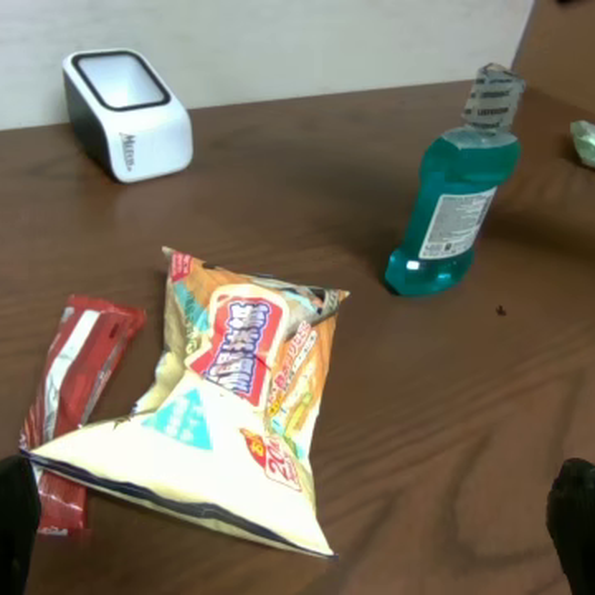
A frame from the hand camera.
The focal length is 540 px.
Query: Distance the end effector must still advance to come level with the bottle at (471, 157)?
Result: Approximately 29.4 cm.
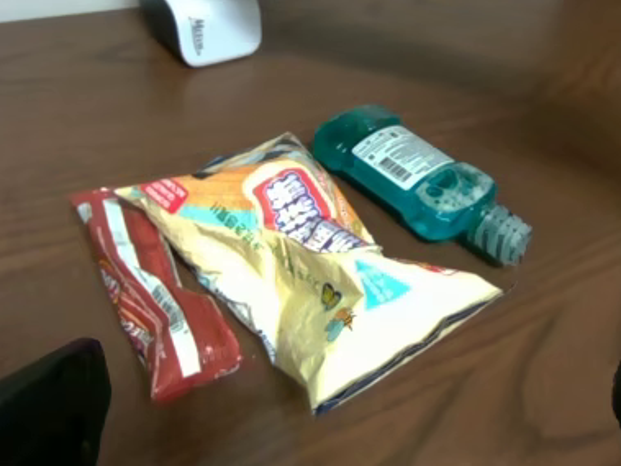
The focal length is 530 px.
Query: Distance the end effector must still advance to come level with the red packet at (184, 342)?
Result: Approximately 12.5 cm.
